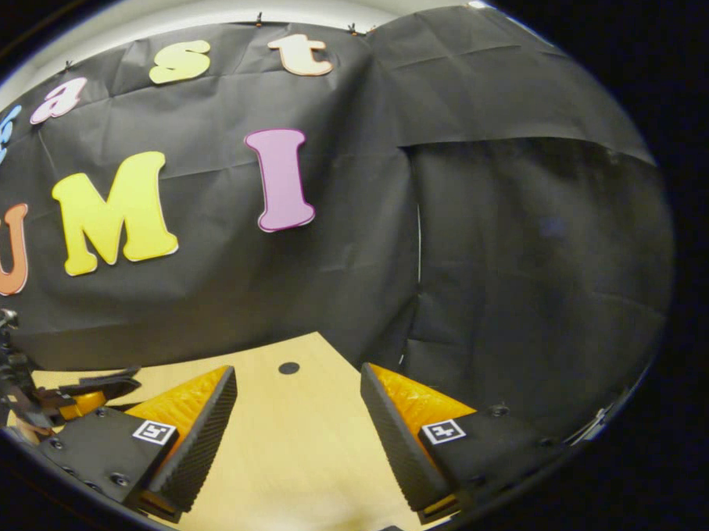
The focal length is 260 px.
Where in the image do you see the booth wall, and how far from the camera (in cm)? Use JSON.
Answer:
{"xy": [235, 292], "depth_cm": 61.6}

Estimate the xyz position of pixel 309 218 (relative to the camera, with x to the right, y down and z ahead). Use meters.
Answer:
(-0.126, -0.156, 0.707)

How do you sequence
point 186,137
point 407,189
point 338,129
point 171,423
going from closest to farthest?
point 171,423
point 186,137
point 338,129
point 407,189

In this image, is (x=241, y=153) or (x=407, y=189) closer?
(x=241, y=153)

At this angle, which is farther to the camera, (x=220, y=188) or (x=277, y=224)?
(x=277, y=224)

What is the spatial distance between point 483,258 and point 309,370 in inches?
26.20

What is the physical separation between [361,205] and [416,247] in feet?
0.914

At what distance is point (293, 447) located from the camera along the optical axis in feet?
1.035

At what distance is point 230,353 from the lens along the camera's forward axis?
637 mm

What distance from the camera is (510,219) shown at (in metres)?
0.678

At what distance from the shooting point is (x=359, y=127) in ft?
2.486

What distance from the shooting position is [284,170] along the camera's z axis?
63.6 cm

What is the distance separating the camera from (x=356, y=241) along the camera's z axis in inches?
32.56

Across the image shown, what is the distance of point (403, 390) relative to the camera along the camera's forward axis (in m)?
0.112

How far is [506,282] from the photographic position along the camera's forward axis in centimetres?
72.6

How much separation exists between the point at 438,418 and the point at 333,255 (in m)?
0.725

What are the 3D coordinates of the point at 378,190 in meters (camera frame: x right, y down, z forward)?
(0.093, -0.294, 0.834)

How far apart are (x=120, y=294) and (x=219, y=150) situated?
1.698 feet
